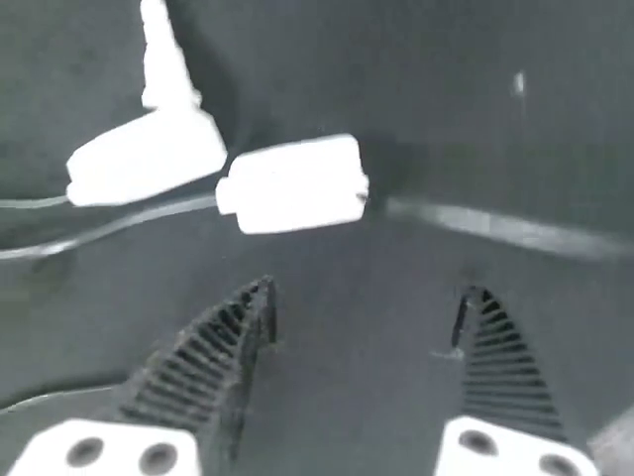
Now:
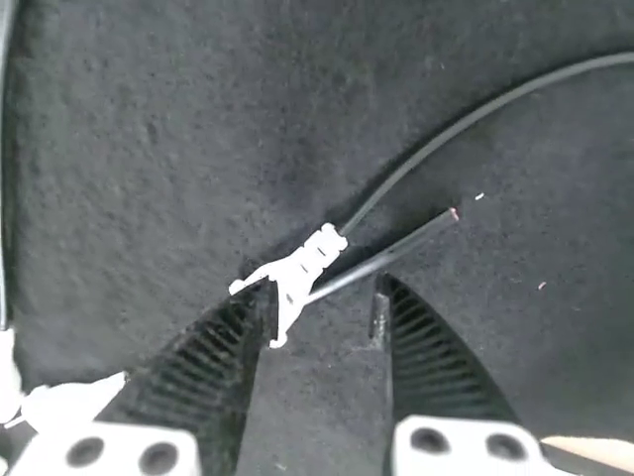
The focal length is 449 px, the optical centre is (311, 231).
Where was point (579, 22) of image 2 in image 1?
[13, 381]
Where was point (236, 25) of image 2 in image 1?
out of view
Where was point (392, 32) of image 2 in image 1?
out of view
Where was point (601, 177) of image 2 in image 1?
hidden
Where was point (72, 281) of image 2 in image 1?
out of view
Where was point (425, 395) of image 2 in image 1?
on the gripper
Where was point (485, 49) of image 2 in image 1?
out of view
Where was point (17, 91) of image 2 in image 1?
out of view
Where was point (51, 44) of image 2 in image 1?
out of view
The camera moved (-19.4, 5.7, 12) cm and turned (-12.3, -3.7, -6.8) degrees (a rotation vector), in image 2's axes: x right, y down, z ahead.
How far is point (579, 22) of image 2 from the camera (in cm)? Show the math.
Same point in image 1: (13, 381)
Lens distortion: small
Without the rotation = (13, 381) rotated by (12.3, 3.7, 6.8) degrees = (54, 245)
Disparity in x = 54 - 579 = -525 px
Pixels from centre = 54 - 311 = -257 px
Depth = (focal length · move right - pixels from centre · move ahead) / disparity = (449 · (-19.4) - (-257) · 12) / (-525) = (-8710.6 - (-3084)) / (-525) = -5626.6 / (-525) = 10.7 cm
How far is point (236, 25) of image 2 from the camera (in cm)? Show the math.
Same point in image 1: out of view, so can't triangulate
Depth ≈ 11.3 cm
